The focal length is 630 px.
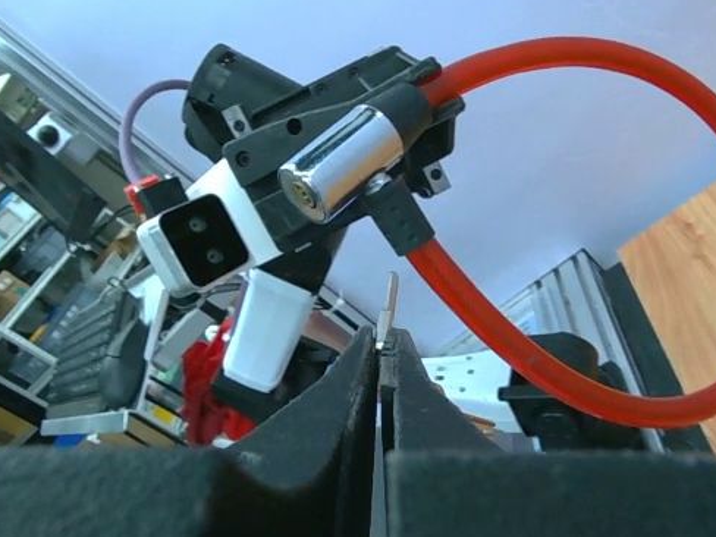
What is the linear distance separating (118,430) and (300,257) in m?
0.35

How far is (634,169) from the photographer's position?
745 mm

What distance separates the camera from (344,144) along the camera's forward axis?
0.22 meters

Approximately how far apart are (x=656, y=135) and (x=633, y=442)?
0.38 metres

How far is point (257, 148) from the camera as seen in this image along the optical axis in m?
0.30

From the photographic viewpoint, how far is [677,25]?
64.9cm

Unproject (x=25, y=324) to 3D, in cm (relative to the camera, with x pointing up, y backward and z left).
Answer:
(-35.7, -418.0, 209.9)

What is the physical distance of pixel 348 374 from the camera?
11.2 cm

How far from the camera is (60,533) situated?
3.3 cm

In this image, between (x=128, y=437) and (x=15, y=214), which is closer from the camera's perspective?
(x=128, y=437)

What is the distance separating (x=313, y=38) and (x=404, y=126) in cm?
52.1

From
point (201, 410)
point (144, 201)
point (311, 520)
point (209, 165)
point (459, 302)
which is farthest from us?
point (201, 410)

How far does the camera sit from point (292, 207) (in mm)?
306

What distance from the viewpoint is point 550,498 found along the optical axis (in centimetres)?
3.2

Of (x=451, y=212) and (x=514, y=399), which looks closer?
(x=514, y=399)

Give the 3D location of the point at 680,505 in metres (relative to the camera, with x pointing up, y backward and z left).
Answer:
(-0.012, -0.031, -0.017)

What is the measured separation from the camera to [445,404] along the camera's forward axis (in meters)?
0.10

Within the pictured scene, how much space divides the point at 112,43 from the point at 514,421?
595 mm

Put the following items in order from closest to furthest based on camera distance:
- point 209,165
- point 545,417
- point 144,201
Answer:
point 144,201
point 545,417
point 209,165

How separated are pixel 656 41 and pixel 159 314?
61.3 cm

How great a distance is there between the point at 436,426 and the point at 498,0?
2.170 ft

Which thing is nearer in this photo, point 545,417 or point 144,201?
point 144,201

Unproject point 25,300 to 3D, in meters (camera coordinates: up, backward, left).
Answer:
(-0.197, -4.154, 2.086)
